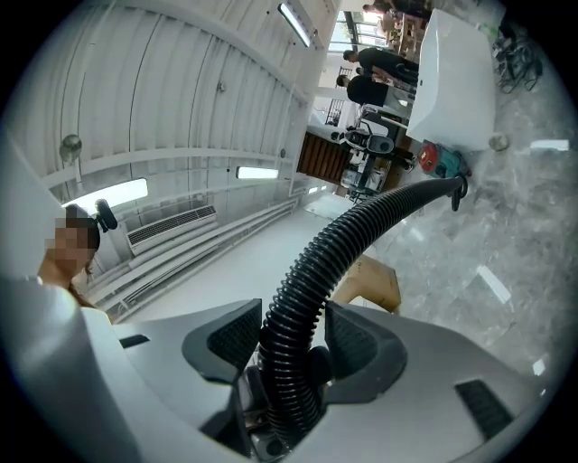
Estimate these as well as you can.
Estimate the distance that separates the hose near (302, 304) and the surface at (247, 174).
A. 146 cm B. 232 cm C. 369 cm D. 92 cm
B
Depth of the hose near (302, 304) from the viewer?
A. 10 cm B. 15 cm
A
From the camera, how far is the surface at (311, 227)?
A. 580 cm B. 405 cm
B
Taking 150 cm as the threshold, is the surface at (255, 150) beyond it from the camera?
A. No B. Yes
B
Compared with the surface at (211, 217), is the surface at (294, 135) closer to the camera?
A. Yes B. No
B
